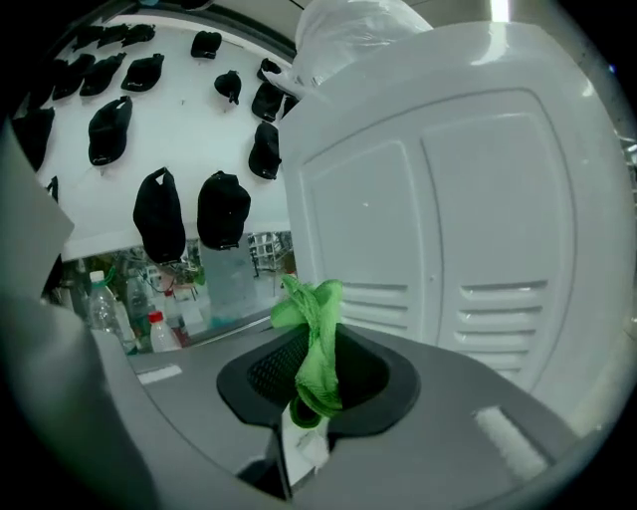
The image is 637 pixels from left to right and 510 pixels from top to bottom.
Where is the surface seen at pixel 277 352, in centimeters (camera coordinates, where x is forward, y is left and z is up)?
(7.0, 2.3, -5.4)

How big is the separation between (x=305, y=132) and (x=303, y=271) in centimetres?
12.5

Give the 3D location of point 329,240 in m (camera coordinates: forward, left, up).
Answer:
(0.112, -0.007, 0.008)

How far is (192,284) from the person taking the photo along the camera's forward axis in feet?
1.354

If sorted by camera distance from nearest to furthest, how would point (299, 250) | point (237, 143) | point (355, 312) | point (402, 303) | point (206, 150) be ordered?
1. point (402, 303)
2. point (355, 312)
3. point (299, 250)
4. point (206, 150)
5. point (237, 143)

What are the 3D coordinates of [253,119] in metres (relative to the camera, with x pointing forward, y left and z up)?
(0.518, 0.306, 0.599)

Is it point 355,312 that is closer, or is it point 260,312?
point 355,312

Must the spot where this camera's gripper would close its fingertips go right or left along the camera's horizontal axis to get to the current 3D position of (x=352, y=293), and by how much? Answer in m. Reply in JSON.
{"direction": "right", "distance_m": 0.030}

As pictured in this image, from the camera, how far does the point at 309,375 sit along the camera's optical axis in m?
0.083

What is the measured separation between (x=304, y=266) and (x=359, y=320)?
0.068m

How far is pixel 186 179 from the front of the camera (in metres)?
0.354

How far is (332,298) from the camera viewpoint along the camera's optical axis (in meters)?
0.104

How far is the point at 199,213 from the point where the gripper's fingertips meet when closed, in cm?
46.6

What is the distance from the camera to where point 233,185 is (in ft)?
1.341

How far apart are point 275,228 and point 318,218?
1.721ft

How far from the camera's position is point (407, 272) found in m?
0.078

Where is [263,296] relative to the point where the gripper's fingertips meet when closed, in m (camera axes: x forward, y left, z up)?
(0.519, 0.246, -0.146)

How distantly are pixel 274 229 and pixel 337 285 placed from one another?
21.30 inches

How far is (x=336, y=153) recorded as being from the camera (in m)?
0.094

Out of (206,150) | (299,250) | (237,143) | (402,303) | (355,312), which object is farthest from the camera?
(237,143)

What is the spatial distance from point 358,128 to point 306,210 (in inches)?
2.88

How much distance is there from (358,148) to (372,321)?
11.7cm

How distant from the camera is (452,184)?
5.6 cm

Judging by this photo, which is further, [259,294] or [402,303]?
[259,294]

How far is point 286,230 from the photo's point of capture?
64.6 cm

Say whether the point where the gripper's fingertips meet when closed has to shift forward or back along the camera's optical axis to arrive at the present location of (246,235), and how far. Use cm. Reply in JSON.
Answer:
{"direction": "forward", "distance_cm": 44.3}

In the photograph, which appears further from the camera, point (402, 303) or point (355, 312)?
point (355, 312)
